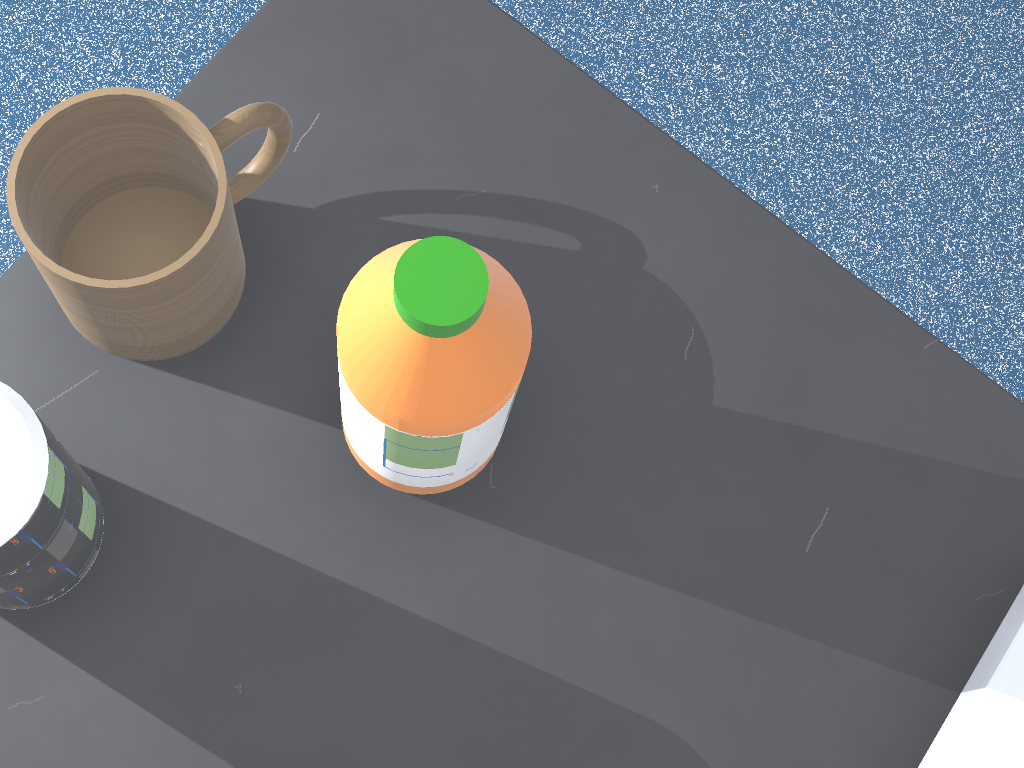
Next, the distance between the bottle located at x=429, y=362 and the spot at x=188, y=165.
18.0 centimetres
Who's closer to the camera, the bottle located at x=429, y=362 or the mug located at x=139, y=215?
the bottle
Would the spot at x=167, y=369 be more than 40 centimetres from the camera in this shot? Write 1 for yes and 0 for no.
1
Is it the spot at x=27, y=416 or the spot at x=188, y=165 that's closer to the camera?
the spot at x=27, y=416
